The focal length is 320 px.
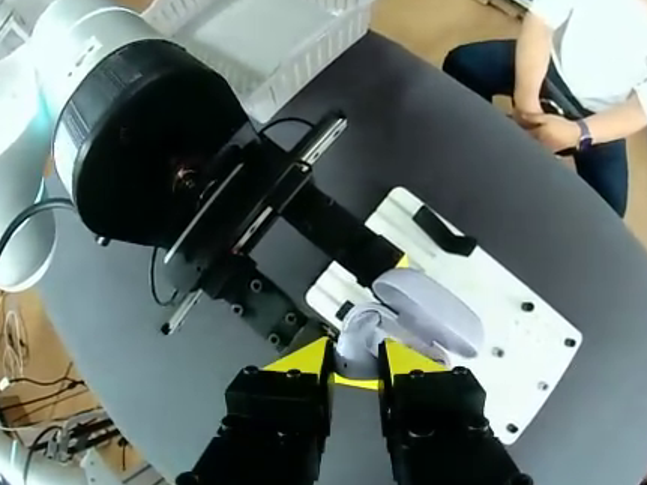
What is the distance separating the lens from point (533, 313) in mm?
291

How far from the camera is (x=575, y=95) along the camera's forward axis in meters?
0.594

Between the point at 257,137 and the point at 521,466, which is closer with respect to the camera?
the point at 257,137

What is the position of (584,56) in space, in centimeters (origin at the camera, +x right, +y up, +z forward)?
(64.1, 47.3, 49.1)

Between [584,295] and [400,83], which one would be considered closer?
[584,295]

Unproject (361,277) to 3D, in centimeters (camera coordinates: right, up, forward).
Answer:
(1.6, -1.5, 13.2)

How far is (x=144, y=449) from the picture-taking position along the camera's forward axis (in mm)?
317

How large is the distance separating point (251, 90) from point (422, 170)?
210 millimetres

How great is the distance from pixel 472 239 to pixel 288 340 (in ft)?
0.741

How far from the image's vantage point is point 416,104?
36.2 centimetres

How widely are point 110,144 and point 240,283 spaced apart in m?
0.082

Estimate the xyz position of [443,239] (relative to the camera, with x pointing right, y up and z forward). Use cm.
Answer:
(11.9, 0.2, 30.2)

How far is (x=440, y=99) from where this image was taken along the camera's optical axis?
36.1cm

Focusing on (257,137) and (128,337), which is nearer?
(257,137)

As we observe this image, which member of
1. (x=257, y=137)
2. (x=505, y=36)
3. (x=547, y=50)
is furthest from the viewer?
(x=505, y=36)

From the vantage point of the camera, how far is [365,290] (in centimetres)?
31.8

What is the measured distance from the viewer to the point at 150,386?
0.332 metres

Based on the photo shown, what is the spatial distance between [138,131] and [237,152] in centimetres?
5.7

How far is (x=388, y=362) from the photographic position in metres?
0.097

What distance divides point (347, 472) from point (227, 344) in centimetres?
19.8

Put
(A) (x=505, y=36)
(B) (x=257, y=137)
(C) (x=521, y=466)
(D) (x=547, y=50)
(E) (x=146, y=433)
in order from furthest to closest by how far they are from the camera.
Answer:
(A) (x=505, y=36), (D) (x=547, y=50), (E) (x=146, y=433), (C) (x=521, y=466), (B) (x=257, y=137)

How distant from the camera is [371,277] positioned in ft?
0.426

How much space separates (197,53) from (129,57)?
461 mm
